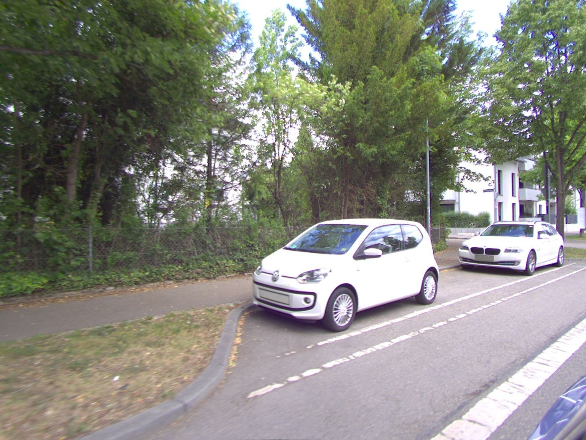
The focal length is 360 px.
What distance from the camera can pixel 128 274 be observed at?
6805 millimetres

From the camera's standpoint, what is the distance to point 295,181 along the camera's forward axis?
10.3 metres

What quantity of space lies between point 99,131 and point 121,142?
454mm

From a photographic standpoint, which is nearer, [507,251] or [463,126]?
[507,251]

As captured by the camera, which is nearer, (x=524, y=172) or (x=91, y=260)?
(x=91, y=260)

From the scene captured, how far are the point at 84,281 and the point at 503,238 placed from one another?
10454 millimetres

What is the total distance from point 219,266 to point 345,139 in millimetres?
5408

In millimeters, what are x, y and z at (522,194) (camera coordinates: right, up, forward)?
(22572, 2446, 36589)

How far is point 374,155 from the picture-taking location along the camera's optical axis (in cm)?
1003

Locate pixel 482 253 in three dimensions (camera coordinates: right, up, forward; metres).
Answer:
(5.31, -0.92, 10.46)

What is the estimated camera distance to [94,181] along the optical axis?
680 centimetres

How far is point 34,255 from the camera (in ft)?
19.7

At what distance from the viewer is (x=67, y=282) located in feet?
20.2

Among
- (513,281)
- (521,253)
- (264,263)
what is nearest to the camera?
(264,263)

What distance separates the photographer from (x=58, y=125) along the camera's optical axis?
22.8 ft

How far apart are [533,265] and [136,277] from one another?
1011cm

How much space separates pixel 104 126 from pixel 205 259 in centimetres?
338

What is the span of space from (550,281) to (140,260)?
9.39 m

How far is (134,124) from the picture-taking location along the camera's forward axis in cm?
705

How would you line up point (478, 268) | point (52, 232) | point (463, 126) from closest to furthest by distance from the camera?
point (52, 232)
point (478, 268)
point (463, 126)

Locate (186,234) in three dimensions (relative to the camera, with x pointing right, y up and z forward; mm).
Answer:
(-2265, -290, 7663)

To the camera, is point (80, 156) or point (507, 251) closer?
point (80, 156)

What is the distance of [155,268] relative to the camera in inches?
283
